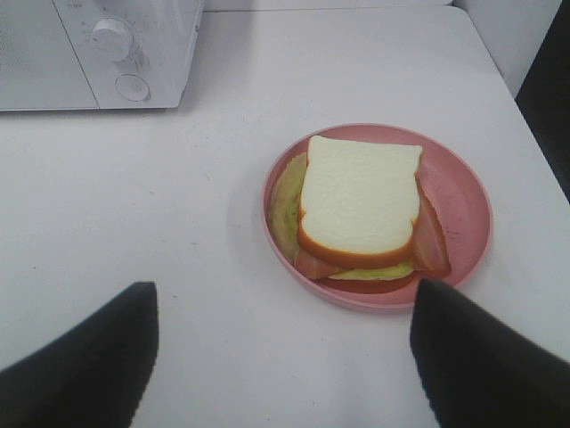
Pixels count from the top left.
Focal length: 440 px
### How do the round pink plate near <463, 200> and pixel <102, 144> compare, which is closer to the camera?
round pink plate near <463, 200>

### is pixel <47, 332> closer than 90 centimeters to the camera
Yes

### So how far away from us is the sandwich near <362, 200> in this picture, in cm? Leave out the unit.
37.9

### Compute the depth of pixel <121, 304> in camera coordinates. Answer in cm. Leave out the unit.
10.0

